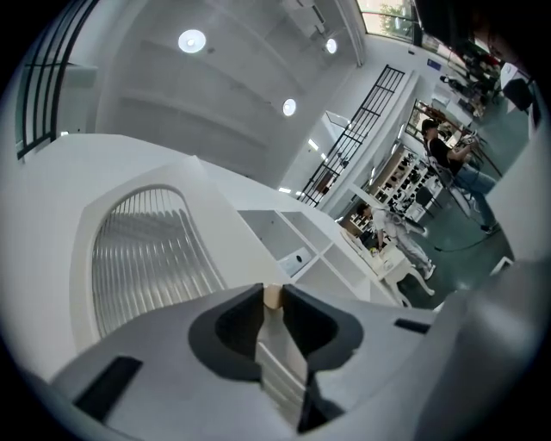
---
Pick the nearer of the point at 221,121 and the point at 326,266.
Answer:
point at 326,266
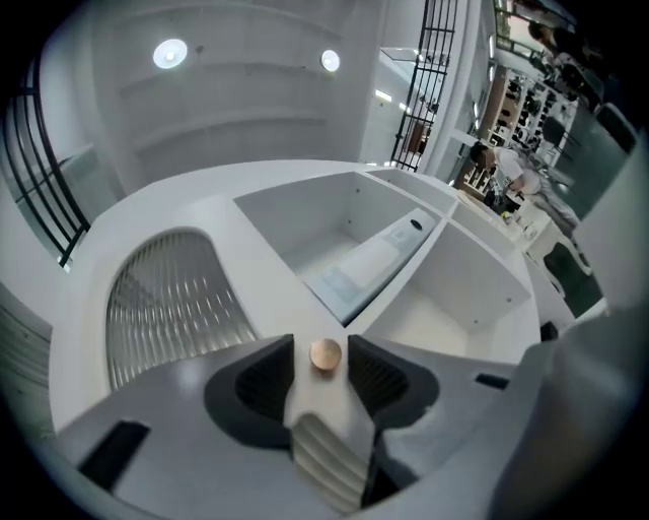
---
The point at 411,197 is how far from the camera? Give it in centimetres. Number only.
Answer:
37
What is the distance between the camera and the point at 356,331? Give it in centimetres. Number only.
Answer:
13
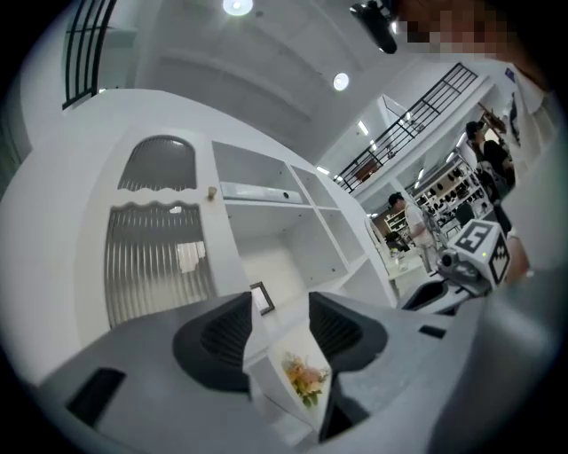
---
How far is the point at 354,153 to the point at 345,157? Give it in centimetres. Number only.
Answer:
40
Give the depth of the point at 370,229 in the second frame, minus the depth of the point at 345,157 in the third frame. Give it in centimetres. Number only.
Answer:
-453
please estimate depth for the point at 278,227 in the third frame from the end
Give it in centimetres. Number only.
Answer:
66
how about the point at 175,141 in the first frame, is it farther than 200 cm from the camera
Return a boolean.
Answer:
true
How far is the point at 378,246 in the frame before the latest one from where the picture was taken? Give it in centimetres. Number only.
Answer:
21
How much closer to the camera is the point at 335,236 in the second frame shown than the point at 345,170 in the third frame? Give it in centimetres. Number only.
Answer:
390
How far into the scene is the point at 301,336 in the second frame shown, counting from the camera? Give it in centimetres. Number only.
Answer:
12
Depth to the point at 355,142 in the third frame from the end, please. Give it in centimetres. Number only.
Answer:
374
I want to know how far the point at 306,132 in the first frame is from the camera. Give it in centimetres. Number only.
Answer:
482
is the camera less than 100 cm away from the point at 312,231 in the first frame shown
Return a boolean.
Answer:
true
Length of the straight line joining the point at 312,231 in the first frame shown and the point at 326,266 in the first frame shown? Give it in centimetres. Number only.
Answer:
35
